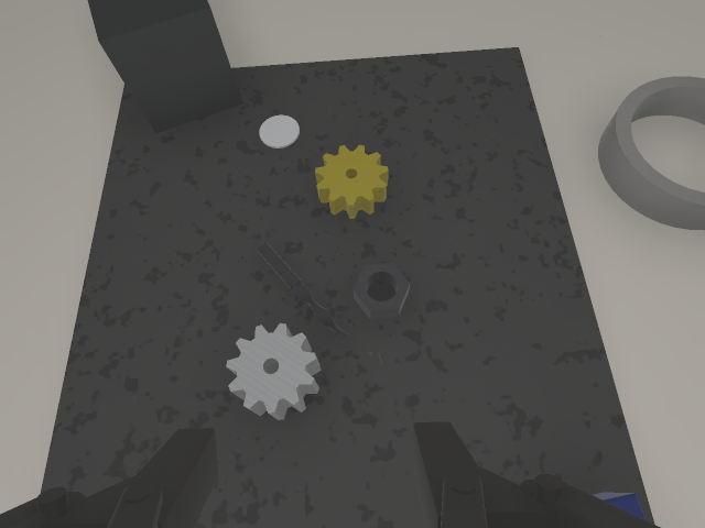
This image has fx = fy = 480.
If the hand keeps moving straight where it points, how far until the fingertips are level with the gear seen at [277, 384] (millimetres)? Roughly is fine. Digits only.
100

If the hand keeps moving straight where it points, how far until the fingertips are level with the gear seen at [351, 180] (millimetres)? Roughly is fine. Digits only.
171

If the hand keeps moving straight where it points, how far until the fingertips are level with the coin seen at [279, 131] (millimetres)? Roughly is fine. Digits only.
211

